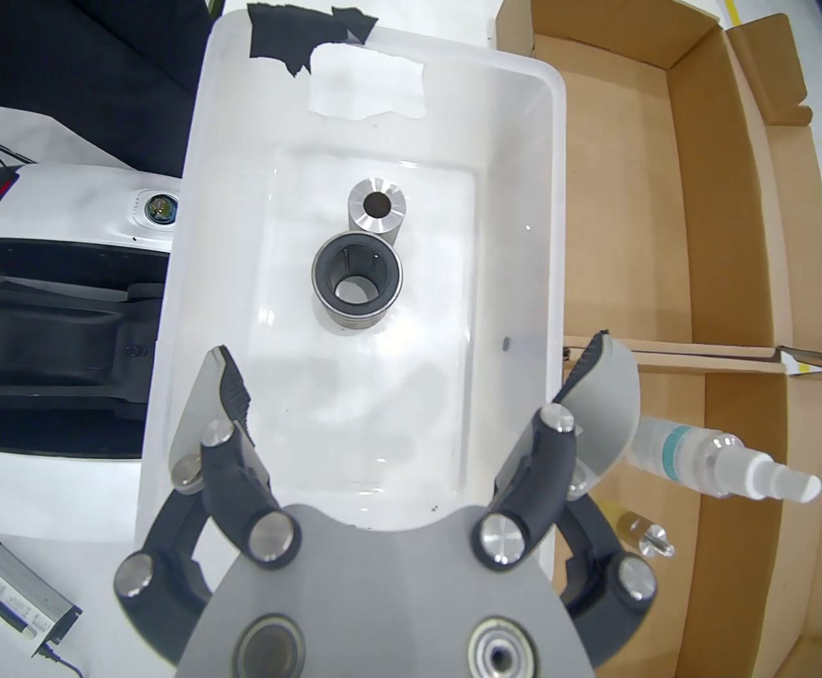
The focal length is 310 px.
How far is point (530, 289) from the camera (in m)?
0.180
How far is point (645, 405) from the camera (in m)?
0.263
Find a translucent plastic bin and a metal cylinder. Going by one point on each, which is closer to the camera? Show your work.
Translucent plastic bin: pixel (392, 424), depth ≈ 23.8 cm
Metal cylinder: pixel (375, 201), depth ≈ 20.2 cm
Comparison: 20.2 < 23.8
Closer: metal cylinder
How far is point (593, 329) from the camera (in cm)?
26.3
